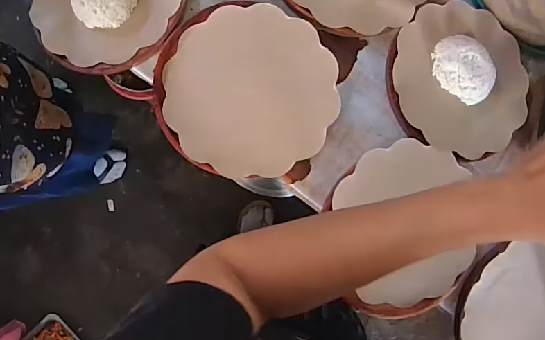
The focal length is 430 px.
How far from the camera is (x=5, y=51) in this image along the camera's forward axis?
68.3 cm

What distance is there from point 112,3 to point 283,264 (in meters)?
0.448

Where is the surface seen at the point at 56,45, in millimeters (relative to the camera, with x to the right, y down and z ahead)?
(-316, -188, 557)

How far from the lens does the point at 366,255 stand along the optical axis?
0.276 m

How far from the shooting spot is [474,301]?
23.88 inches

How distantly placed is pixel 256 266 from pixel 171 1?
441mm

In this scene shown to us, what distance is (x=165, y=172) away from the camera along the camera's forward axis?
133.6cm

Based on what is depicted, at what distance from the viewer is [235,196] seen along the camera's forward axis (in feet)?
4.422

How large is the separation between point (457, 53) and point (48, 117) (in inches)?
29.79

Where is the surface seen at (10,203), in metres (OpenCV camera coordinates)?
(-0.582, 0.078, 0.826)

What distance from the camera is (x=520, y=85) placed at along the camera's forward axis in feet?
1.979

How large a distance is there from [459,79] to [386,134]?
141 mm

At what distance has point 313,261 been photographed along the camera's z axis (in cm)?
27.9

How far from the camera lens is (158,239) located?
137.9 centimetres

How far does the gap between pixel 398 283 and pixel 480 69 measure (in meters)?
0.338

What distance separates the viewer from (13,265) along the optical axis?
1338mm

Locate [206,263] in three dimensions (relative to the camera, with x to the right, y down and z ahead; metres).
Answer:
(-0.046, 0.066, 0.296)
